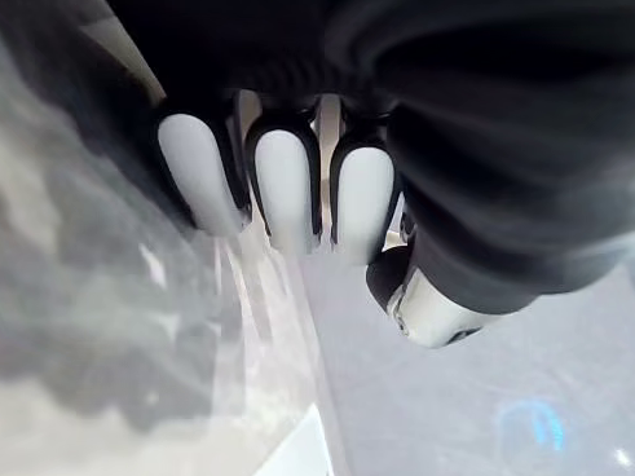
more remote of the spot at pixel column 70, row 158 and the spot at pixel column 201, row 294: spot at pixel column 201, row 294
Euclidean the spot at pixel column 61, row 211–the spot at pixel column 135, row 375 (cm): 3.2
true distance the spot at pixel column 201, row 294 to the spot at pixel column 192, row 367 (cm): 2.0
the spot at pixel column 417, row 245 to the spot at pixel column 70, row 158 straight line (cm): 6.3
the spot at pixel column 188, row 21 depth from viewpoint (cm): 7.1
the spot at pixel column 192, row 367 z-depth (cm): 9.3
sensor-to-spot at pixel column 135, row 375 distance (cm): 7.3
